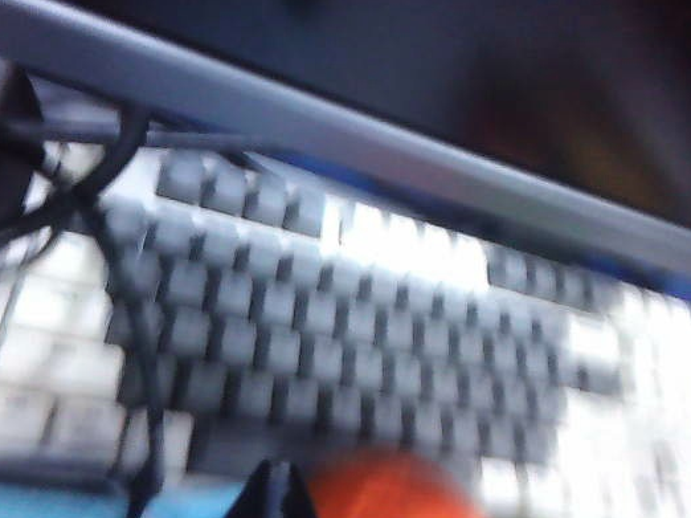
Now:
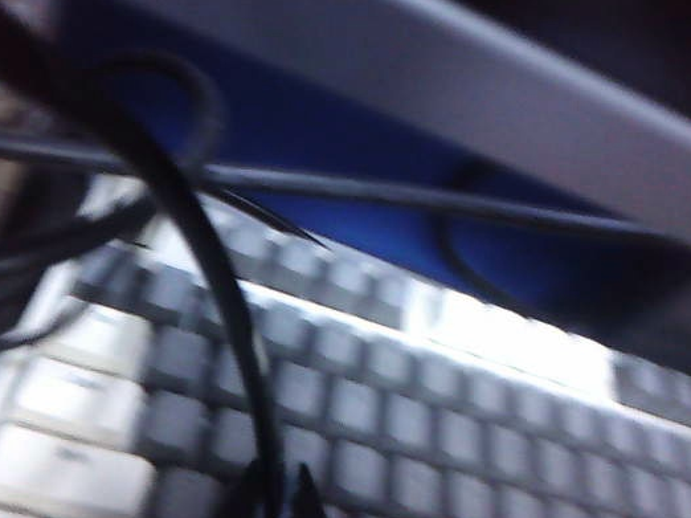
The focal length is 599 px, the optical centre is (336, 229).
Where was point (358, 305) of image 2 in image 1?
[282, 219]
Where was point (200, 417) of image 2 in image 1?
[157, 314]
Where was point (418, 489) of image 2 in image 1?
[328, 356]
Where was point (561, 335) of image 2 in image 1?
[445, 237]
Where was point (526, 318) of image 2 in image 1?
[419, 224]
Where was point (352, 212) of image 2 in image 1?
hidden
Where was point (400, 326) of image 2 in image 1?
[317, 234]
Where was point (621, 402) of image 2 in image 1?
[494, 283]
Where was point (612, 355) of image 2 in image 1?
[489, 248]
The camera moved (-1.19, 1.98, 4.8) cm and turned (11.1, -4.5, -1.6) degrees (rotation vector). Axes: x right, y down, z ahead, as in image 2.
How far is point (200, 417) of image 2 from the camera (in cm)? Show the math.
Match in image 1: (157, 314)
Lens distortion: small
With the camera's turn undone = (157, 314) rotated by (-11.1, 4.5, 1.6) degrees = (196, 430)
Disparity in y = 430 - 417 = 13 px
Pixels from centre = 430 - 229 = 201 px
Depth = (focal length * move down - pixels from centre * move ahead) / disparity = (599 * 1.98 - 201 * 4.8) / 13 = (1186.02 - 964.8) / 13 = 221.22 / 13 = 17.0 cm
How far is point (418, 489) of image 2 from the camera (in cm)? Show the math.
Match in image 1: (328, 356)
Lens distortion: small
With the camera's turn undone = (328, 356) rotated by (-11.1, 4.5, 1.6) degrees = (371, 485)
Disparity in x = 371 - 418 = -47 px
Pixels from centre = 371 - 336 = 35 px
Depth = (focal length * move right - pixels from centre * move ahead) / disparity = (599 * (-1.19) - 35 * 4.8) / (-47) = (-712.81 - 168) / (-47) = -880.81 / (-47) = 18.7 cm
